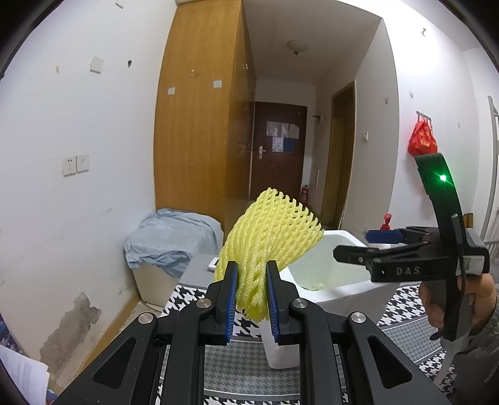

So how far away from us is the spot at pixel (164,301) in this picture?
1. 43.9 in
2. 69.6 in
1
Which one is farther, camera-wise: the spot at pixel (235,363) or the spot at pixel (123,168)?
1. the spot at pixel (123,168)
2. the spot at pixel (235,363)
1
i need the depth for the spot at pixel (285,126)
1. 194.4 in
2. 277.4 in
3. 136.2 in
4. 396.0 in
3
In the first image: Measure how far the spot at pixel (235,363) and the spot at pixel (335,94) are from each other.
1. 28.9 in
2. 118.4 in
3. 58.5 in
2
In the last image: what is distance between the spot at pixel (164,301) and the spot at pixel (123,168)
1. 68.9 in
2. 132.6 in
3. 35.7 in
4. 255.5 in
3
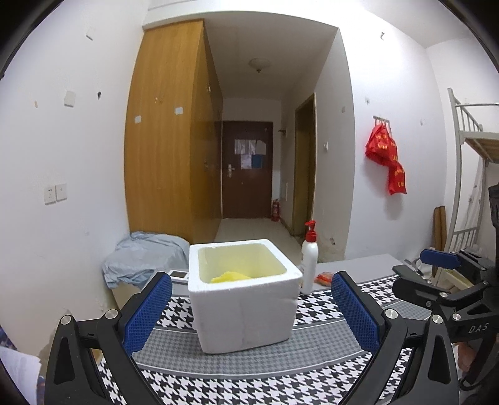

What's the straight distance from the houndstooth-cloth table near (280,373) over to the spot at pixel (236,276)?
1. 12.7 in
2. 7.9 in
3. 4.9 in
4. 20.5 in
2
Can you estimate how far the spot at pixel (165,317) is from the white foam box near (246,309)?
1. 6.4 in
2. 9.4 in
2
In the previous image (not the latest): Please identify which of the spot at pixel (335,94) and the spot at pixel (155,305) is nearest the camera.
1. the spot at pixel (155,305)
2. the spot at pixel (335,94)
1
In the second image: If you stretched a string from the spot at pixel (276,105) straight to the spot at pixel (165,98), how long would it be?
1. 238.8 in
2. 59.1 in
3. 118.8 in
3
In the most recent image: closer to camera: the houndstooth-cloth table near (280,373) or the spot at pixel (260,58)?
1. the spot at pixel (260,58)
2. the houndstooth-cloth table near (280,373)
2
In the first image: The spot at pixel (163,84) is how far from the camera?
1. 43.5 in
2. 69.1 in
1
